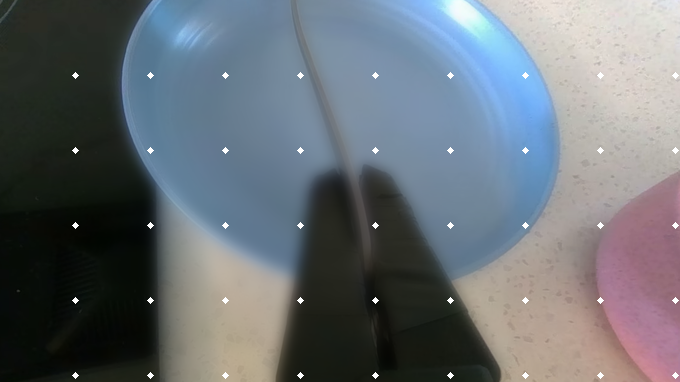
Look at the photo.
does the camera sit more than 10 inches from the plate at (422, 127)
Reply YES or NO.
NO

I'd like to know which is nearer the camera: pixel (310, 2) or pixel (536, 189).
Pixel (536, 189)

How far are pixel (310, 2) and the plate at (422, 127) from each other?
Approximately 3.9 inches

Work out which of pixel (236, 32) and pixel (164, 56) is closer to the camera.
Pixel (164, 56)

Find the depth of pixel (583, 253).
Approximately 8.0 inches

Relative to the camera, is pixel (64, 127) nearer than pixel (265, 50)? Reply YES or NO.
YES

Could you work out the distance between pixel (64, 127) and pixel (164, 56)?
Approximately 2.1 inches

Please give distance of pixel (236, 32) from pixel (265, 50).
Approximately 0.7 inches

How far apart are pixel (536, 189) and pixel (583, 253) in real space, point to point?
Approximately 2.1 inches

